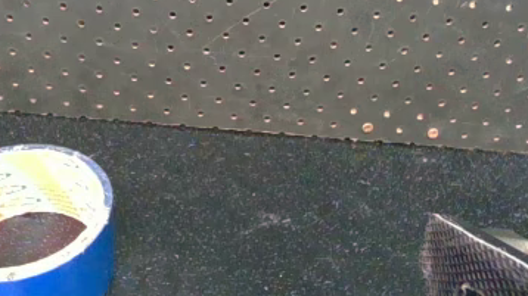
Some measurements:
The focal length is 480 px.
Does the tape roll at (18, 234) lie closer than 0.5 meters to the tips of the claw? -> yes
